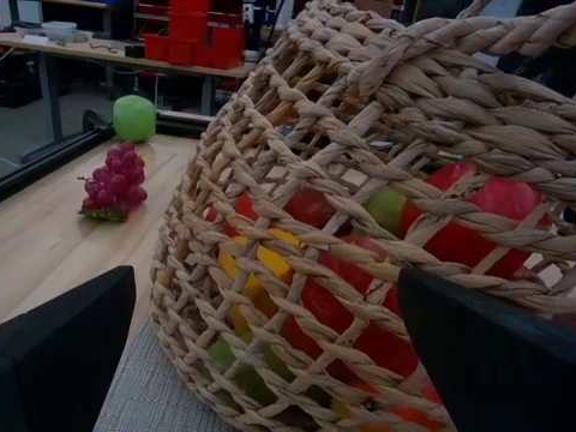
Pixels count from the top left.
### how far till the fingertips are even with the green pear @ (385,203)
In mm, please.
47 mm

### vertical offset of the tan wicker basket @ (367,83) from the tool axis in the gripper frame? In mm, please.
Up 54 mm

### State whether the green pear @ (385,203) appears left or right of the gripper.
Right

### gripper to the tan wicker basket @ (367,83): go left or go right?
Right

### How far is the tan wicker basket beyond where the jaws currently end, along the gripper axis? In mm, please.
59 mm

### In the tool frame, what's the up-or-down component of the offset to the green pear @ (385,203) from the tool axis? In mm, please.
Up 10 mm

